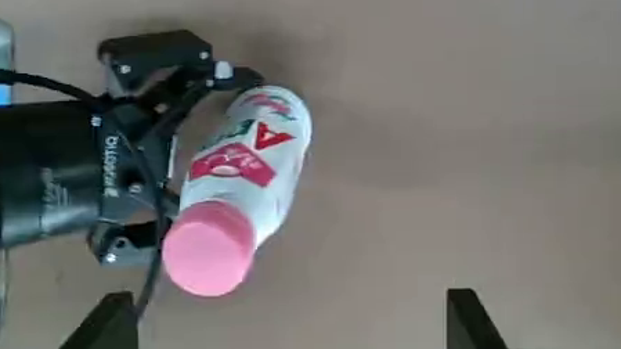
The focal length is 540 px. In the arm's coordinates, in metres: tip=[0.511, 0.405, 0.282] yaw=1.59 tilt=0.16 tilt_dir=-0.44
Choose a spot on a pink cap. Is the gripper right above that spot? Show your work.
Pink cap: pixel (210, 254)
Going straight down, the gripper lands at: (340, 87)
Gap right in the image ≈ -0.049 m
Gap up in the image ≈ -0.030 m
Image right, in the arm's axes = (cos(yaw), sin(yaw)) = (cos(1.59), sin(1.59)) = (-0.019, 1.000)
Image up, in the arm's axes = (-sin(yaw), cos(yaw)) = (-1.000, -0.019)
Move = gap right × image right + gap up × image up = -0.049 × (-0.019, 1.000) + (-0.030) × (-1.000, -0.019) = (0.031, -0.048) m
Goal = tip + move = (0.511, 0.405) + (0.031, -0.048) = (0.542, 0.357) m
Distance to move = √(0.031² + (-0.048)²) = 0.057 m
Lined up (within 0.02 m)? 0.057 ≥ 0.02, so no
